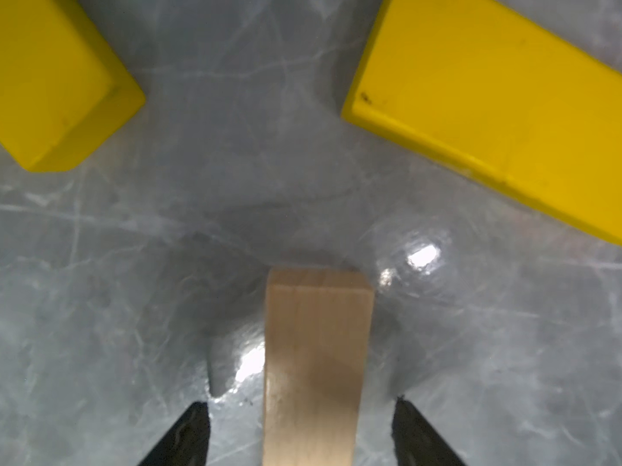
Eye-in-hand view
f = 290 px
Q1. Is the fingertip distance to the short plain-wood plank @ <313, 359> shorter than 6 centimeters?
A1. Yes

